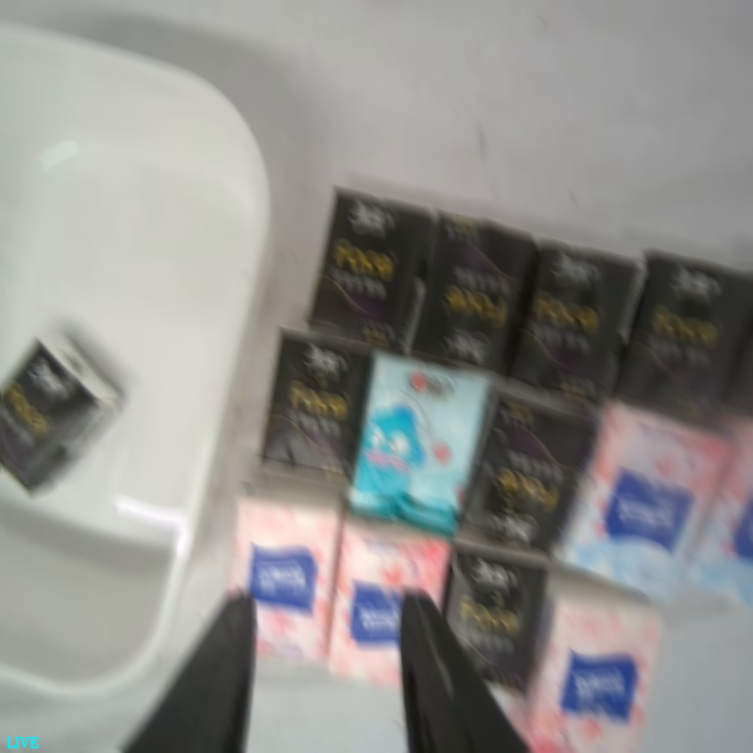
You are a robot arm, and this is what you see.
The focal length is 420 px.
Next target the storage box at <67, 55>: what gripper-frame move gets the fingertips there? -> 104 mm left, 120 mm up, 137 mm forward.
